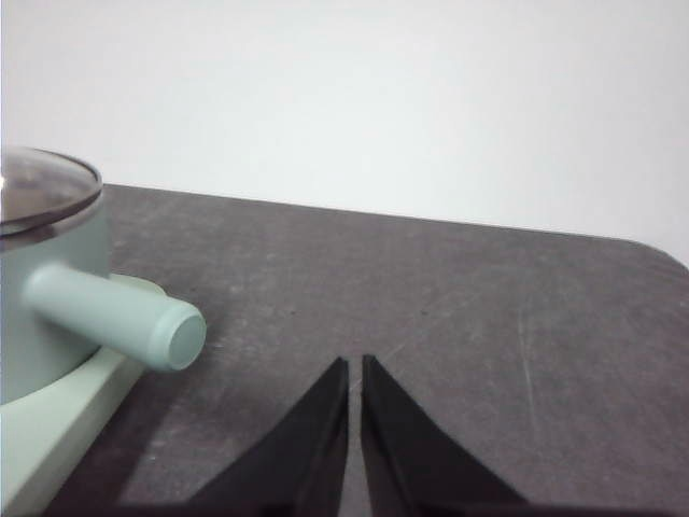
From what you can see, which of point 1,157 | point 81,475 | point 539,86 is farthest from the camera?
point 539,86

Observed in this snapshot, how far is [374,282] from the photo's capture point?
0.52m

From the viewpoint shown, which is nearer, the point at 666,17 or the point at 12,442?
the point at 12,442

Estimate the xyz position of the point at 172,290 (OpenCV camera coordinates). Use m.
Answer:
(-0.172, 0.032, 0.464)

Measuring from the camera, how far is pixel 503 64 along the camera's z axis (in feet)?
2.12

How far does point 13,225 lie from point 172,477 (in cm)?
15.7

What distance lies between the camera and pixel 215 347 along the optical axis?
0.39 meters

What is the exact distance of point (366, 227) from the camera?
67.3cm

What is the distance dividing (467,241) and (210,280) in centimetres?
34.8

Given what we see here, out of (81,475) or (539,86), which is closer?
(81,475)

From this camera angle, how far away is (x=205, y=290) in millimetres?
470

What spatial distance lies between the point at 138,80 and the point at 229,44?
0.14 meters

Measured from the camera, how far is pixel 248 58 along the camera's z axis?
659 millimetres

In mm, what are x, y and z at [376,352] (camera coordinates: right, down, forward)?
(19, 80, 403)

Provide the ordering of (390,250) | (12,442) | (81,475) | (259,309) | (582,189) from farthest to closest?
(582,189) → (390,250) → (259,309) → (81,475) → (12,442)

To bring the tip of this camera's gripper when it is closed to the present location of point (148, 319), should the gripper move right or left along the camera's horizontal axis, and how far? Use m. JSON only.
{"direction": "left", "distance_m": 0.087}

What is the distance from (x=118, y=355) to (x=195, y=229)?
0.34 m

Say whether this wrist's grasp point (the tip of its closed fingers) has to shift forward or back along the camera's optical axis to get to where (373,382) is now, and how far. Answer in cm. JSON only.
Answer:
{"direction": "back", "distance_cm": 1.9}

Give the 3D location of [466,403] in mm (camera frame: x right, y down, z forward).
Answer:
(83, 107, 356)

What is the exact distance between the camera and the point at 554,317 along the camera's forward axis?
493mm

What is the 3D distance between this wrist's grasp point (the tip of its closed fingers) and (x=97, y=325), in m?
0.14

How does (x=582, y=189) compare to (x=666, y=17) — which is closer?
(x=666, y=17)

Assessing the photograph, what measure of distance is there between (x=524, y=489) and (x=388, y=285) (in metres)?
0.26

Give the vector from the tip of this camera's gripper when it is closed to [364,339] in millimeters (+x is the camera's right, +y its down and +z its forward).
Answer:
(9, 42, 295)

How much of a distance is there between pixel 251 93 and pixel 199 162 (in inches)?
5.09

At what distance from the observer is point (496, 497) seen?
67 millimetres

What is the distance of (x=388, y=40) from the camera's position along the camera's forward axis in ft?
2.11
